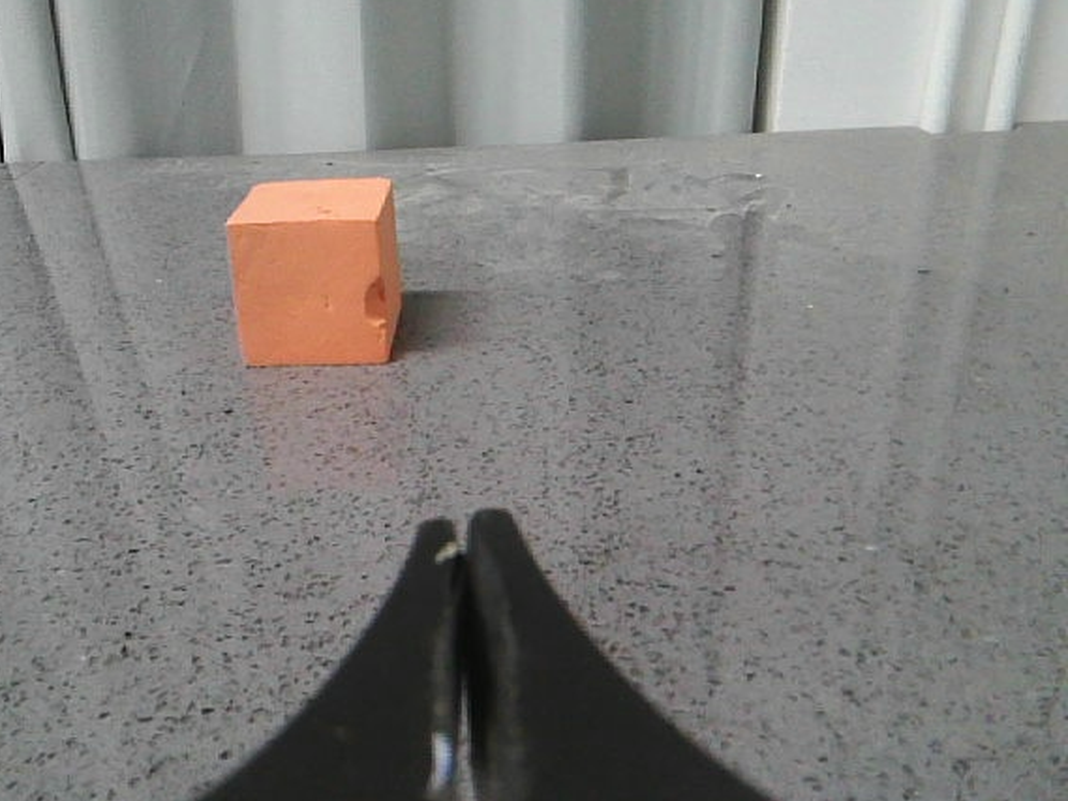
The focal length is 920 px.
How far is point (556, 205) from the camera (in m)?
0.569
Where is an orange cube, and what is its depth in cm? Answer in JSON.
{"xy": [314, 265], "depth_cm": 35.9}
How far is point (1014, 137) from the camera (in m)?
0.661
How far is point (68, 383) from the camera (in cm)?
37.2
